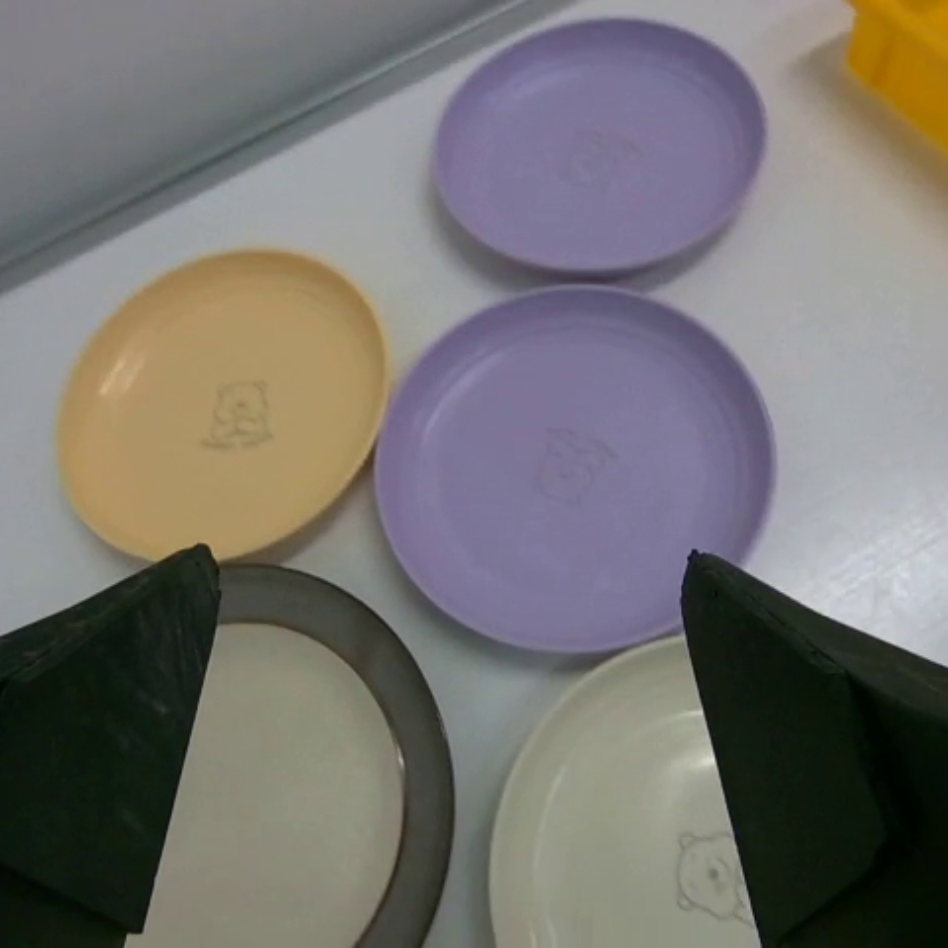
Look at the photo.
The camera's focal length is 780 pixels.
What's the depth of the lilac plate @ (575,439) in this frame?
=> 16.3 in.
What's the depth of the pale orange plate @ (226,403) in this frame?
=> 17.8 in.
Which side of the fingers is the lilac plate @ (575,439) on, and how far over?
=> Right: 2.1 in.
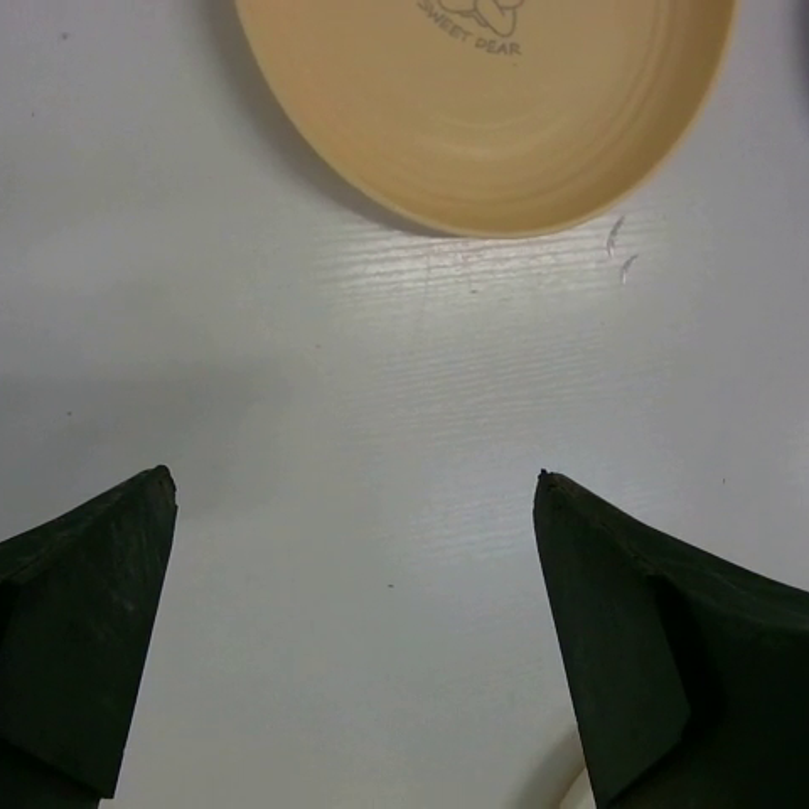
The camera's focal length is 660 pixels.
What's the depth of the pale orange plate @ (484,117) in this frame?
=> 10.4 in.
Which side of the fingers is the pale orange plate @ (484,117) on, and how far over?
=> Right: 1.9 in.
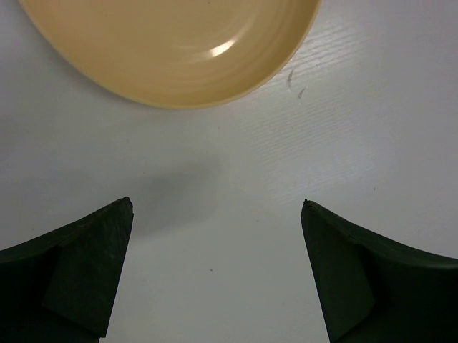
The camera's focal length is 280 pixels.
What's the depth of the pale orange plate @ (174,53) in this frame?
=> 8.0 in.
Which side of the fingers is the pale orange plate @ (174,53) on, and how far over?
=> Left: 1.3 in.
